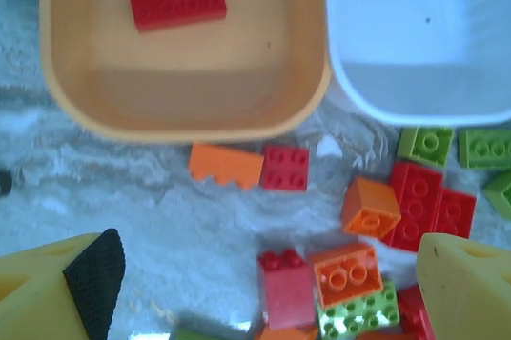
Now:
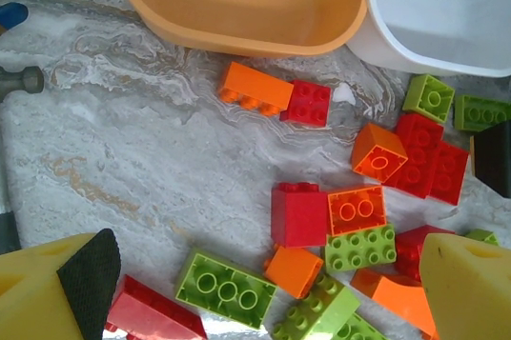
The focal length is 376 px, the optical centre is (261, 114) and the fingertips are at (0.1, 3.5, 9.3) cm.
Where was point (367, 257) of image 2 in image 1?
[366, 322]
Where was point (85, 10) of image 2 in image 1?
[45, 101]
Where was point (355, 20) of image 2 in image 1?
[318, 88]
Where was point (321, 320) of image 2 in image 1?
out of view
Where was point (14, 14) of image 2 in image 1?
out of view
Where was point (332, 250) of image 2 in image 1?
[325, 319]
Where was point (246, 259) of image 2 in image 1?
[236, 334]
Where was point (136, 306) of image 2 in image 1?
out of view
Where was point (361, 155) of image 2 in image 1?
[350, 216]
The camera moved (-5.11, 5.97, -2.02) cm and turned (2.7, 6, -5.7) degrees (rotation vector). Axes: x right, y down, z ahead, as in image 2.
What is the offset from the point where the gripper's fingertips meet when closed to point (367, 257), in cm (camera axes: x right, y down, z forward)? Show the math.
Same point in image 1: (366, 322)
Lens distortion: small
With the camera's turn undone = (366, 322) rotated by (-2.7, -6, 5.7) degrees = (305, 349)
Parallax in y = 349 - 257 = 92 px
Pixels from centre = 349 - 114 = 235 px
Depth = (focal length · move down - pixels from centre · move ahead) / parallax = (376 · 5.97 - 235 · (-2.02)) / 92 = (2244.72 - (-474.7)) / 92 = 2719.42 / 92 = 29.6 cm
Right of the camera ≈ 8.5 cm
Down from the camera ≈ 11.4 cm
From the fingertips = (right, down, depth) - fingertips = (8.5, 11.4, 29.6) - (0.1, 3.5, 9.3) = (8.4, 7.9, 20.3) cm
Is that point where the fingertips would close? no
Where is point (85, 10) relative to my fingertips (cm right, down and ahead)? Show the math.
Same point in image 1: (45, 101)
Lens distortion: small
With the camera's turn undone = (45, 101) rotated by (-2.7, -6, 5.7) degrees = (-9, 94)
Parallax in x = -9 - 85 = -94 px
Pixels from centre = -9 - 261 = -270 px
Depth = (focal length · move right - pixels from centre · move ahead) / parallax = (376 · (-5.11) - (-270) · (-2.02)) / (-94) = (-1921.36 - 545.4) / (-94) = -2466.76 / (-94) = 26.2 cm
Right of the camera ≈ -12.4 cm
Down from the camera ≈ -7.4 cm
From the fingertips = (right, down, depth) - fingertips = (-12.4, -7.4, 26.2) - (0.1, 3.5, 9.3) = (-12.5, -10.9, 16.9) cm
Is that point where the fingertips would close? no
